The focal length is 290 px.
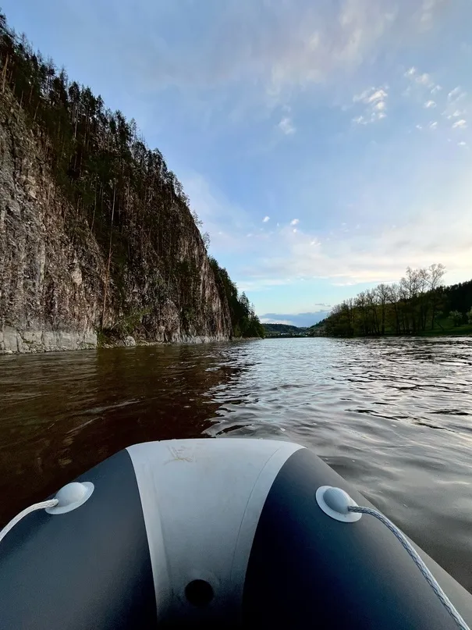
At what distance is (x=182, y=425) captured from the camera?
388 centimetres

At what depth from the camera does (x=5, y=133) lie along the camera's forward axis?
65.4 ft

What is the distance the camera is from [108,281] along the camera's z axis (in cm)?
3147

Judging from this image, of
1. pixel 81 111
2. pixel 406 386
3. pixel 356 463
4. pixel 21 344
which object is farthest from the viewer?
pixel 81 111

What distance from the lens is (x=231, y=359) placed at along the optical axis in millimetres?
14320

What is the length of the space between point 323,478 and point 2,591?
131 cm

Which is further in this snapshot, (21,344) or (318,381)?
(21,344)

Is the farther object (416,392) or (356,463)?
(416,392)

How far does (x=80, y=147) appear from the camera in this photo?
3559 centimetres

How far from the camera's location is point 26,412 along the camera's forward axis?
4.34 m

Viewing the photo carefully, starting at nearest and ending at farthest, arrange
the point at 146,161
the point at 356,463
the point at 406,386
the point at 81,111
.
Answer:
the point at 356,463 < the point at 406,386 < the point at 81,111 < the point at 146,161

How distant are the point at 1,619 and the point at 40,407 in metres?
4.65

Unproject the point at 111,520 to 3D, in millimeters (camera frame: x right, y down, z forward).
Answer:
(-516, 848, 1192)

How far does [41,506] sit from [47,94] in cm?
4954

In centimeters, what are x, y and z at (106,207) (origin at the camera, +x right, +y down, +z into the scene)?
(-1691, -1406, 3766)

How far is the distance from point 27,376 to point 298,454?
8.96 meters

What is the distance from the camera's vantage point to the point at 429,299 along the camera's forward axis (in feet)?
149

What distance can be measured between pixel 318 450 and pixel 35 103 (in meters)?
39.3

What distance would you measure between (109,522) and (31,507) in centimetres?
30

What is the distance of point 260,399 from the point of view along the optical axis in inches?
211

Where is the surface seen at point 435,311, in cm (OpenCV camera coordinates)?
(3196, -50, 4616)

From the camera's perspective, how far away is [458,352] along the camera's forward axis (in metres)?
14.5
